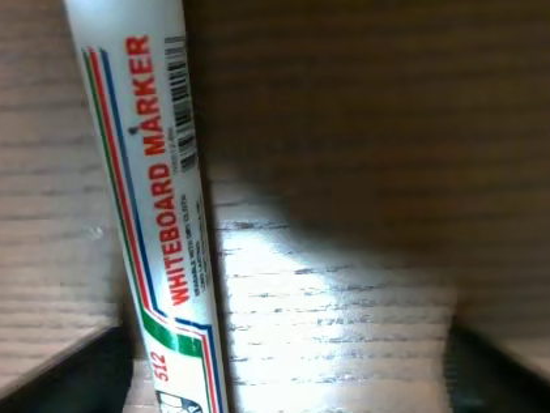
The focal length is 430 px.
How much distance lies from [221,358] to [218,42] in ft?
0.218

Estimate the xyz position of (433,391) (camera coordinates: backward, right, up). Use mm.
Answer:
(-102, 39, -45)

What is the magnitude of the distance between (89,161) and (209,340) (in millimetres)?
43

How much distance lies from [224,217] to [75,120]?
0.033 metres

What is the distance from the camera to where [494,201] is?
8.0 centimetres

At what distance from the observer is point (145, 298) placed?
78 mm

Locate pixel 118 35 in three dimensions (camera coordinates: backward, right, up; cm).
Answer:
(-6.1, -2.2, 2.4)

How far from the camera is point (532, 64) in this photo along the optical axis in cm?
6.9

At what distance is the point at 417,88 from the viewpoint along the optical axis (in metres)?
0.072

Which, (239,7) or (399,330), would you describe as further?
(399,330)

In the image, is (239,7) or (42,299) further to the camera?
(42,299)

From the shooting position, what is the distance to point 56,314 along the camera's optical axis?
0.099 meters

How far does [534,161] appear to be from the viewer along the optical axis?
3.01 inches

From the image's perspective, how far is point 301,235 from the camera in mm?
86

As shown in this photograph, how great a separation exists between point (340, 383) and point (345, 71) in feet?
0.241

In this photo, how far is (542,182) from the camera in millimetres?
78

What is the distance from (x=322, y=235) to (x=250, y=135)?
0.025 m

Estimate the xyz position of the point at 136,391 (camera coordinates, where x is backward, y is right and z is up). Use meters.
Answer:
(-0.108, -0.035, -0.047)

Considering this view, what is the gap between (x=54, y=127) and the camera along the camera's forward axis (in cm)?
7.9

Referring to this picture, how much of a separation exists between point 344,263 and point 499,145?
0.122 ft
